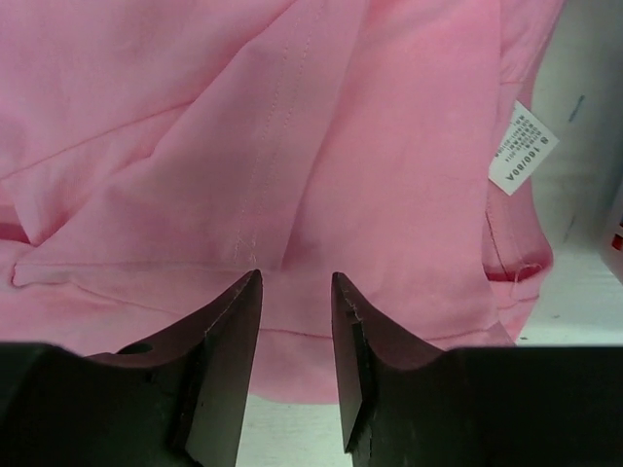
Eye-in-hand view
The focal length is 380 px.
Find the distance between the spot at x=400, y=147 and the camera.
16.2 centimeters.

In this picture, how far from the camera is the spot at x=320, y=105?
14.7 centimeters.

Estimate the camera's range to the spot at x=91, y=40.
13.4 centimeters.

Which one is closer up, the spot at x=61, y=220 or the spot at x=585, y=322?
The spot at x=61, y=220.

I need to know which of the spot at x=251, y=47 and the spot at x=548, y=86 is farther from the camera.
The spot at x=548, y=86.

